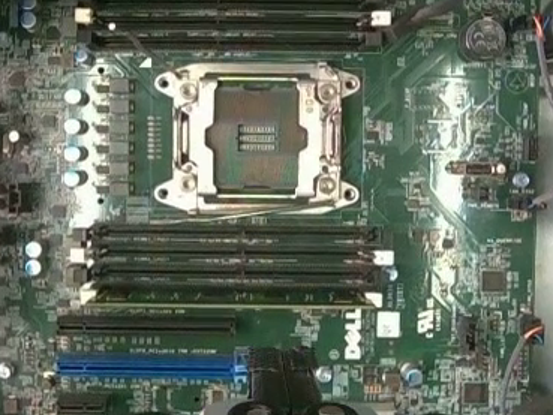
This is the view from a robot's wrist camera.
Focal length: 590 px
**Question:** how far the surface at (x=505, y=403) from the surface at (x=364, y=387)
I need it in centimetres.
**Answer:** 7.4 centimetres

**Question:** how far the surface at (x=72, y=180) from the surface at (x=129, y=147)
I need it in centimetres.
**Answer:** 3.3 centimetres

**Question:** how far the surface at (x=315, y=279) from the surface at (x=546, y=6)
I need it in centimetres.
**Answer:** 18.9 centimetres

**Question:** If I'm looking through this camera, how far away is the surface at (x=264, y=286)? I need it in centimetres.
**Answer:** 30.4 centimetres

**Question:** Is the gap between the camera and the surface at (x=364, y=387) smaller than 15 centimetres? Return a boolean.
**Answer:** false

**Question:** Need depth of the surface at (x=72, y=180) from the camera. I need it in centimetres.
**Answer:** 29.0 centimetres

